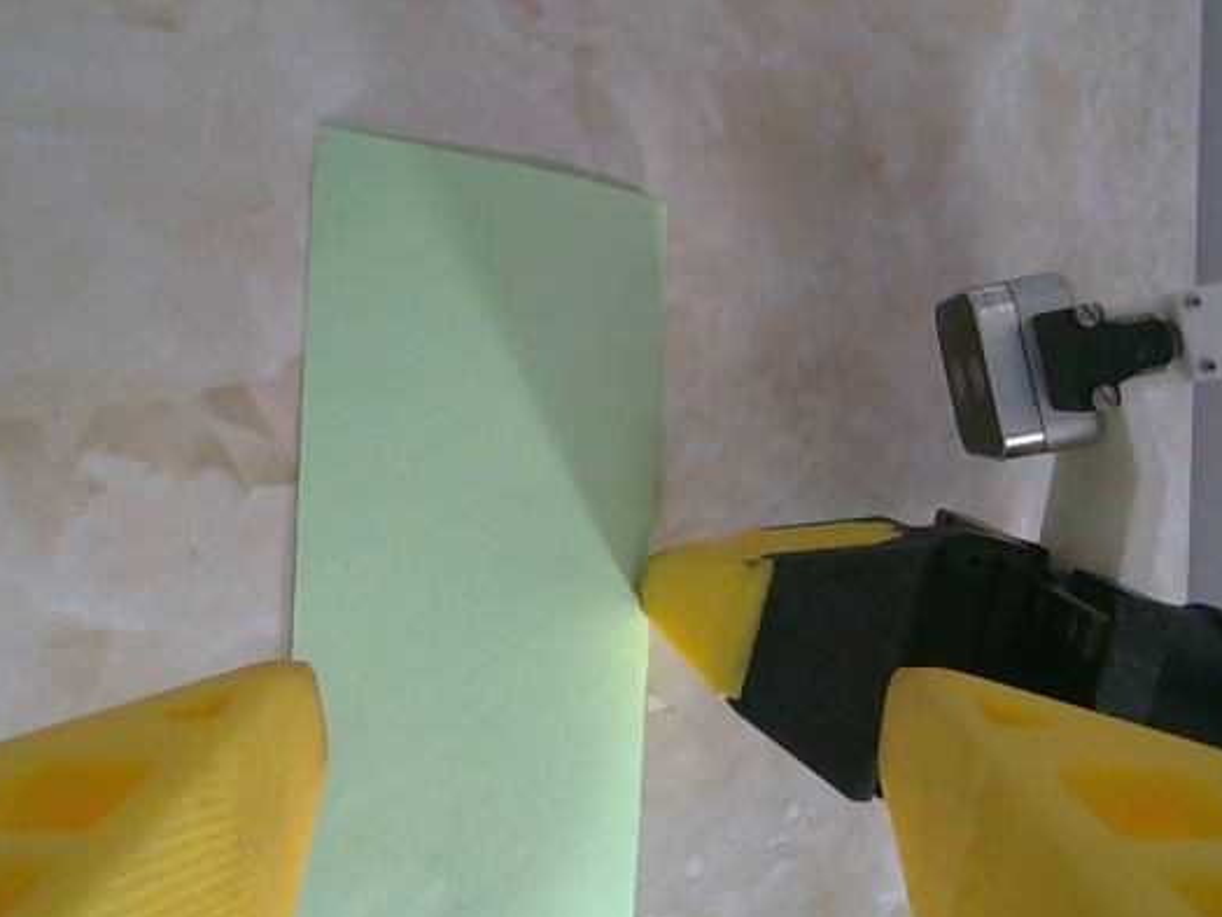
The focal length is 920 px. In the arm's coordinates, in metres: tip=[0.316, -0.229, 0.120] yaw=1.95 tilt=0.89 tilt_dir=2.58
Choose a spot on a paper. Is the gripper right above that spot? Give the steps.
Paper: pixel (483, 311)
Where the gripper would land: (204, 567)
Gap right in the picture: about 0.061 m
Gap up in the picture: about 0.051 m
Picture right, in the arm's axes = (cos(yaw), sin(yaw)) = (cos(1.95), sin(1.95)) = (-0.370, 0.929)
Picture up, in the arm's axes = (-sin(yaw), cos(yaw)) = (-0.929, -0.370)
Move = gap right * picture right + gap up * picture up = 0.061 * (-0.370, 0.929) + 0.051 * (-0.929, -0.370) = (-0.070, 0.038) m
Goal = tip + move = (0.316, -0.229) + (-0.070, 0.038) = (0.246, -0.191) m
Distance to move = sqrt((-0.070)^2 + 0.038^2) = 0.080 m
Lined up (within 0.02 m)? 0.080 >= 0.02, so no
